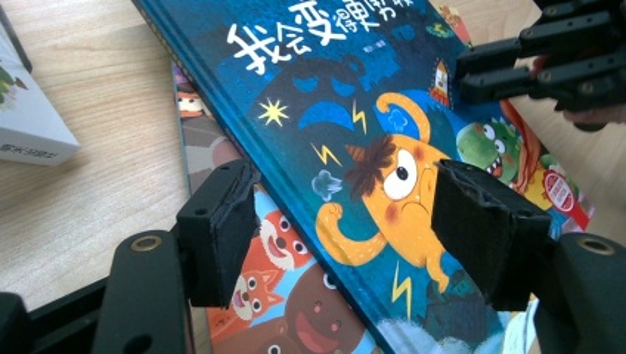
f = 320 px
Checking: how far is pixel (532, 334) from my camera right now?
19 centimeters
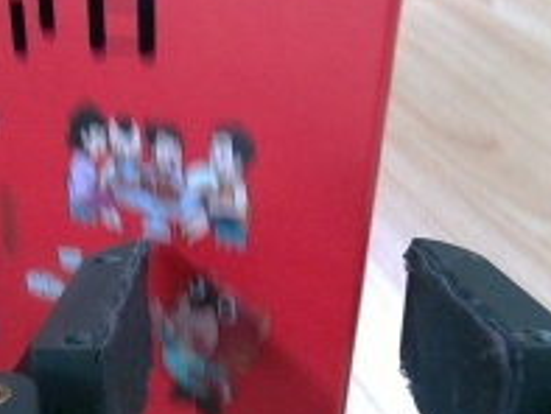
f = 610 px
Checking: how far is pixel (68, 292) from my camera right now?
8 centimeters
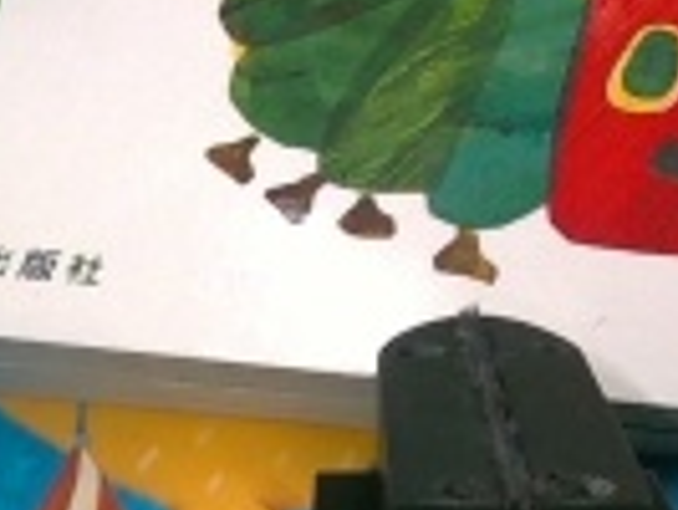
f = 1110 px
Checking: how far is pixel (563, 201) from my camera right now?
10 centimeters
